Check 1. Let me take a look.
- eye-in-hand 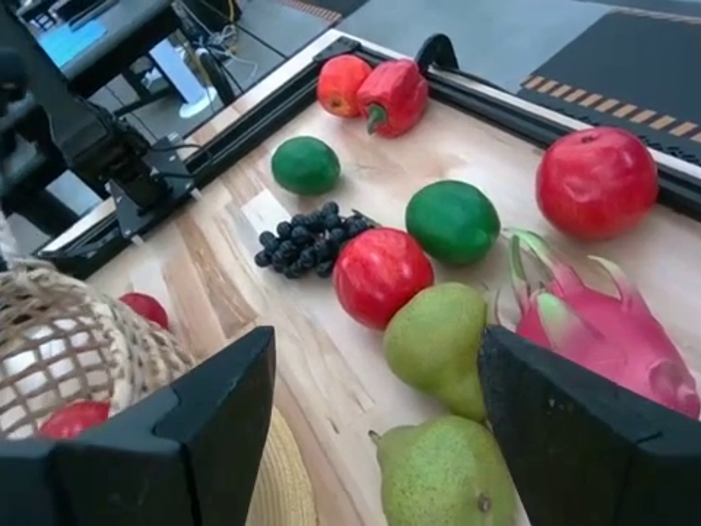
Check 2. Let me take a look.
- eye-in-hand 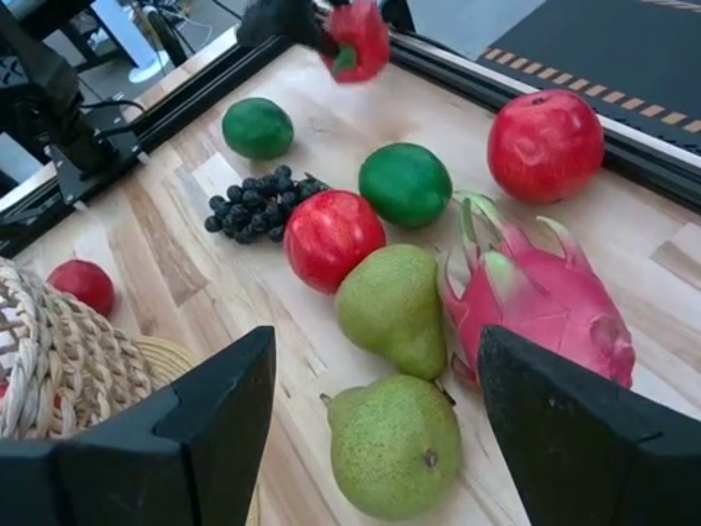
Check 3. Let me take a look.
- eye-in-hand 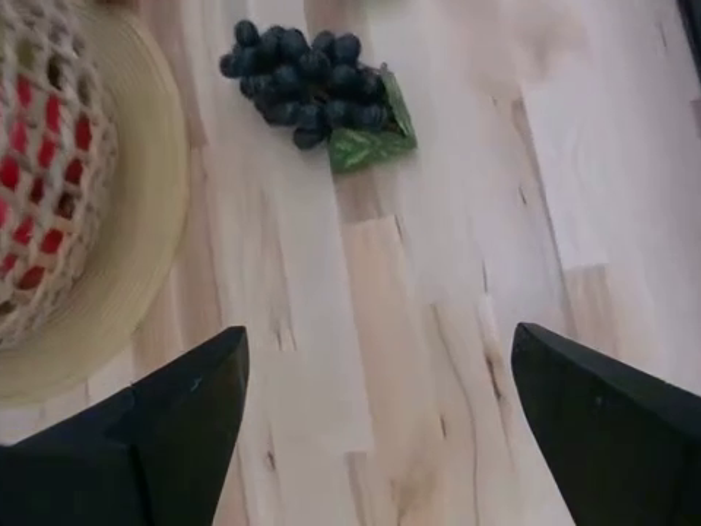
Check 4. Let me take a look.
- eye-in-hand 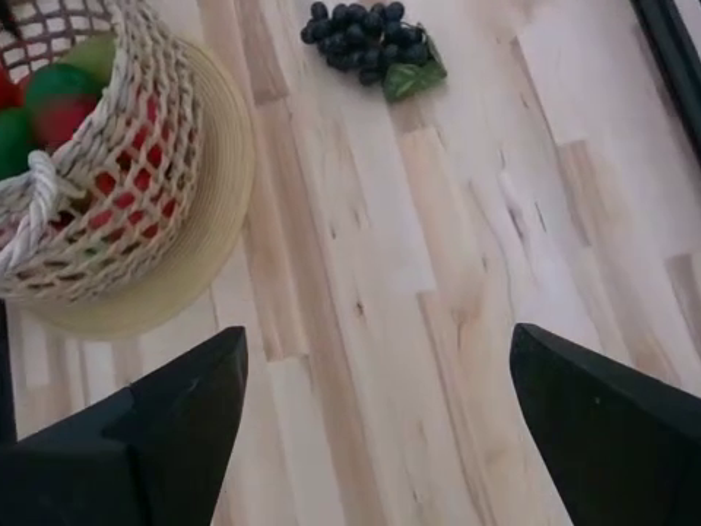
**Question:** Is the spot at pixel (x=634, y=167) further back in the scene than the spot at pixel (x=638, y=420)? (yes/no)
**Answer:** Yes

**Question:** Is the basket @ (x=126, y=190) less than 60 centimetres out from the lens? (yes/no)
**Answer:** Yes

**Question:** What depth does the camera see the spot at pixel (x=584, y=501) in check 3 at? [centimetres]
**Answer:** 8.2 centimetres

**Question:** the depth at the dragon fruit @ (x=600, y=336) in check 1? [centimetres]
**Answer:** 24.6 centimetres

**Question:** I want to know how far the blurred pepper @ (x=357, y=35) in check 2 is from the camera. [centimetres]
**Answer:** 48.2 centimetres

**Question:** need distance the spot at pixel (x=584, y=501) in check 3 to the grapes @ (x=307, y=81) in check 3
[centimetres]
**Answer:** 27.3 centimetres

